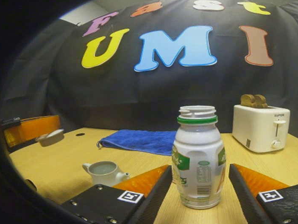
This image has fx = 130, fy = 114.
Q: How much farther from the camera is the surface at (87, 98) than the surface at (277, 98)? Round it. Write numbers in words.
A: Forty-three centimetres.
Q: How much farther from the camera is the surface at (99, 122) than the surface at (135, 137)? Round it. Write numbers in words.
A: Twenty-seven centimetres.
Q: How much farther from the camera is the surface at (159, 89) than the surface at (196, 153)? Round it. Write numbers in words.
A: Forty-four centimetres.
Q: How far into the scene is the surface at (141, 191), counting from the camera? Round it. Write numbers in words.
A: Nine centimetres.
Q: need distance the surface at (277, 98) to the surface at (135, 137)
Round it. Write numbers in words.
A: Sixty-six centimetres.
